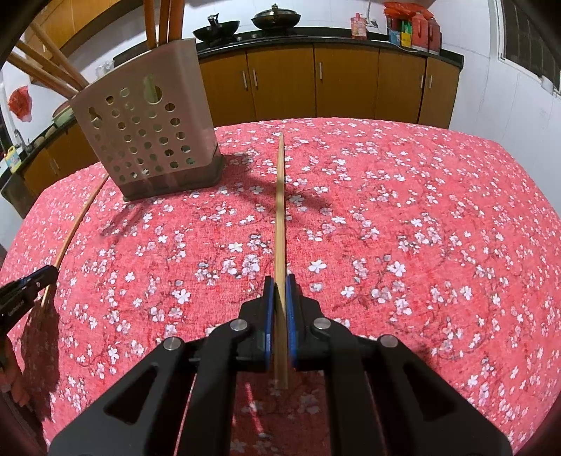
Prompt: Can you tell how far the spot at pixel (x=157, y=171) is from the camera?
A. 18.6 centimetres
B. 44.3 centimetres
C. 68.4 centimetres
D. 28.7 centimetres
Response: A. 18.6 centimetres

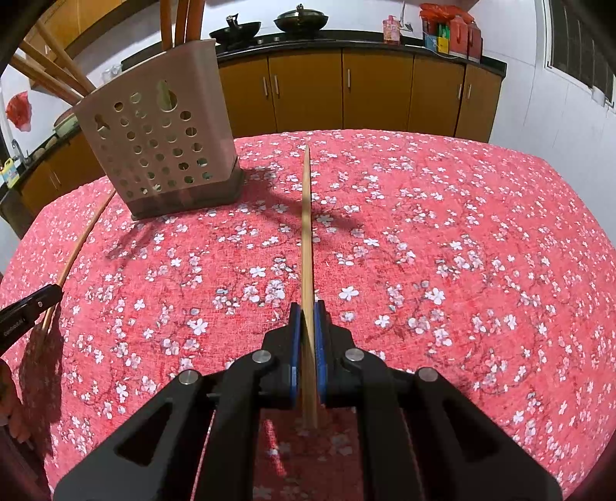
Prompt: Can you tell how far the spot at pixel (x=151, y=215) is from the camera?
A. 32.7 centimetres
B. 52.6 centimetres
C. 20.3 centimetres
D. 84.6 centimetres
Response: C. 20.3 centimetres

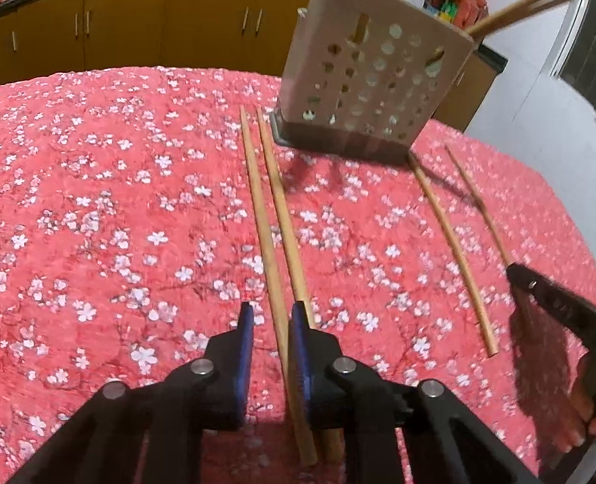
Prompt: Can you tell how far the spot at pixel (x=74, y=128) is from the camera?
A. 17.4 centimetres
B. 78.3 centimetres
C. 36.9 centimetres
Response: A. 17.4 centimetres

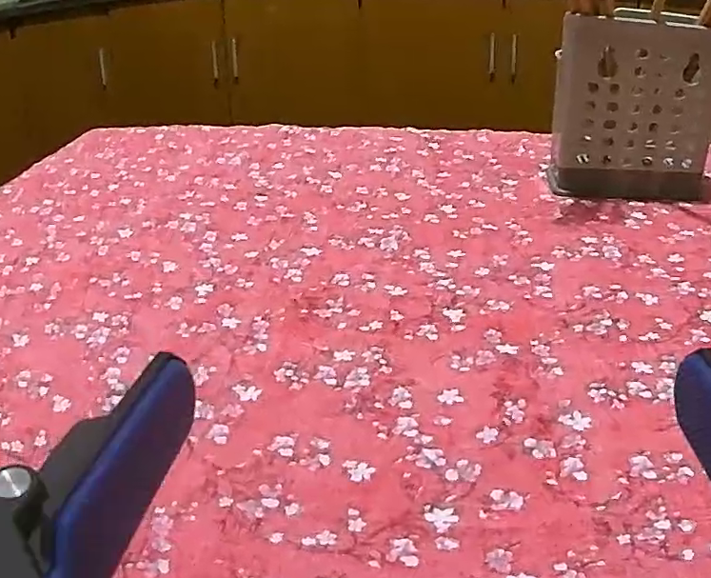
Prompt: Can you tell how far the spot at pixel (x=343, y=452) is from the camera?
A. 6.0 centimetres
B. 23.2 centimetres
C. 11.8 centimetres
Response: B. 23.2 centimetres

